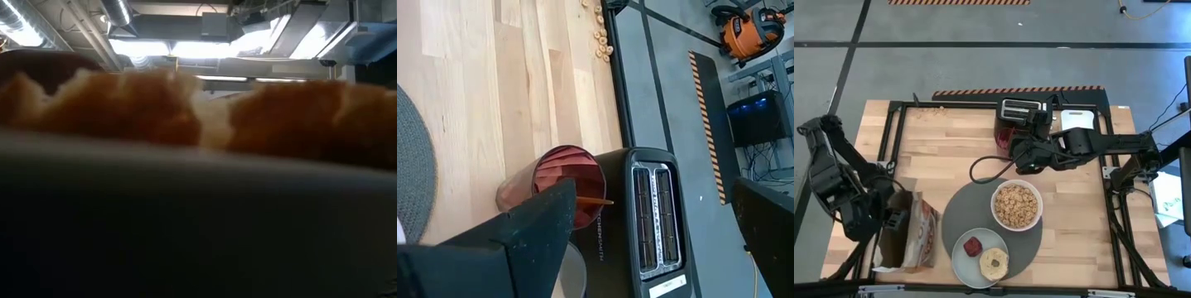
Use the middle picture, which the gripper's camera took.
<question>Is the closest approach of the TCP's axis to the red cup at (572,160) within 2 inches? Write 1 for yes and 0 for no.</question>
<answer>0</answer>
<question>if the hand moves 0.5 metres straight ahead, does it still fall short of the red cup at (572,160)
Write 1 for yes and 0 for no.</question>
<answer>0</answer>
